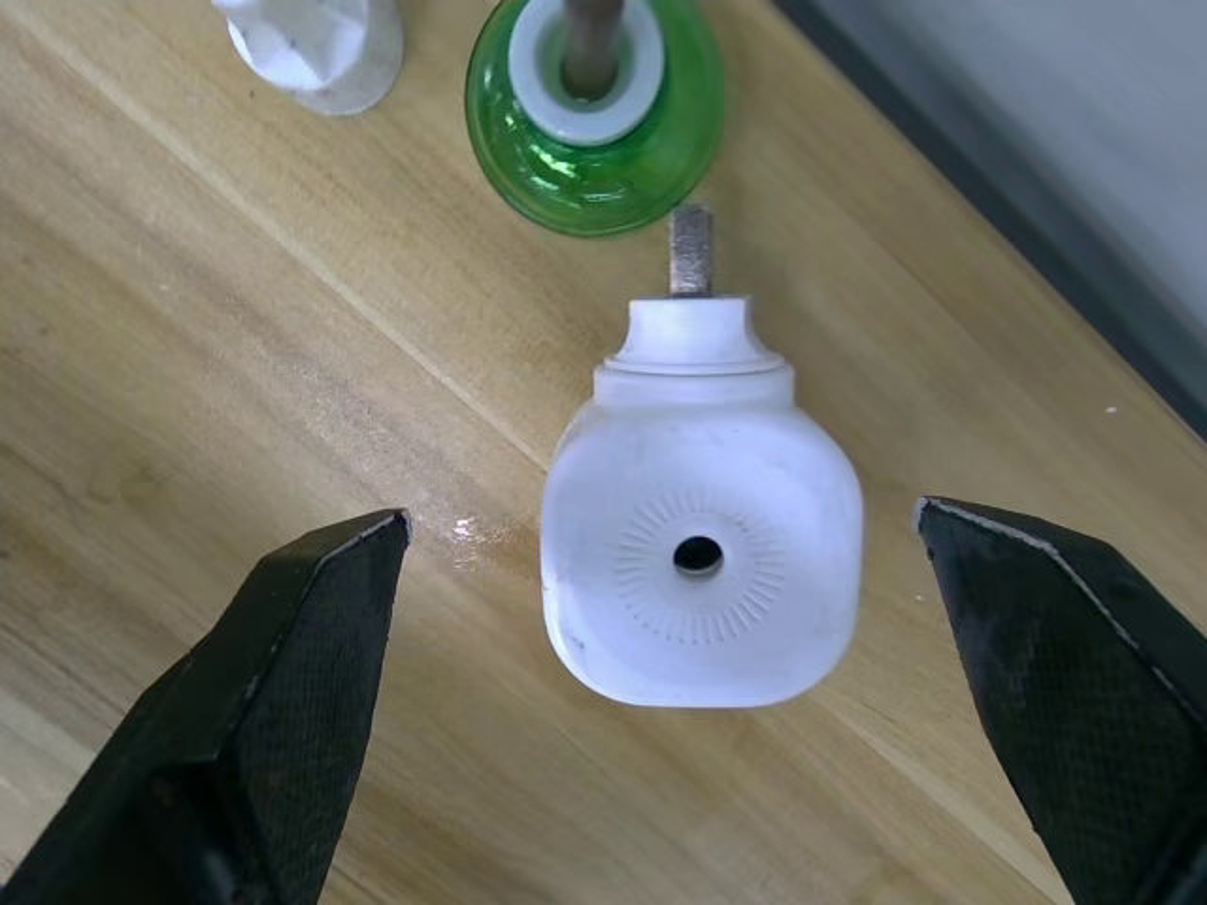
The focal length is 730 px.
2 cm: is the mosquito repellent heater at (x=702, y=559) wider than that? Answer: yes
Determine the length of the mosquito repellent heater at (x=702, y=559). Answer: Looks like 7.9 cm.
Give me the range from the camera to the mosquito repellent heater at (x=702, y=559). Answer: It's about 11.1 cm away.
